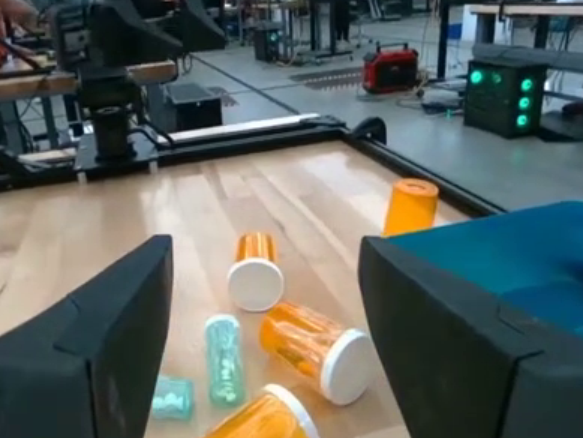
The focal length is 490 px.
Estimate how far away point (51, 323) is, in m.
0.067
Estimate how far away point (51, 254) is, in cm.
52.7
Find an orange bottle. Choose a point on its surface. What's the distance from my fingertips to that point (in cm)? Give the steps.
Where the fingertips would meet: pixel (270, 260), depth: about 10.9 cm
Orange bottle: pixel (325, 350), depth: about 29.5 cm
Forward = object depth - fingertip depth = 29.5 - 10.9 = 18.6 cm
Right of the fingertips: about 5.2 cm
Down from the fingertips: about 8.6 cm
Distance = sqrt(forward^2 + right^2 + down^2) = sqrt(18.6^2 + 5.2^2 + 8.6^2) = 21.1 cm
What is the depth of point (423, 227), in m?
0.438
